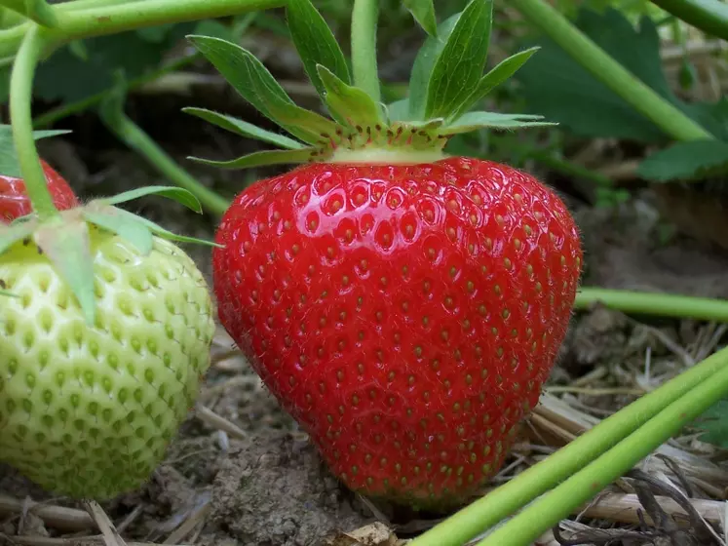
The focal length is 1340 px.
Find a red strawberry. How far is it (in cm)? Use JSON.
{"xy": [401, 313], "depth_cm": 14.7}
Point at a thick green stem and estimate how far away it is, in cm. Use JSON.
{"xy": [27, 124], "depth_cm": 14.0}
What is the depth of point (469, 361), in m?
0.149
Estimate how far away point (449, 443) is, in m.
0.151
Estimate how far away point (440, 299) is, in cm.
14.6
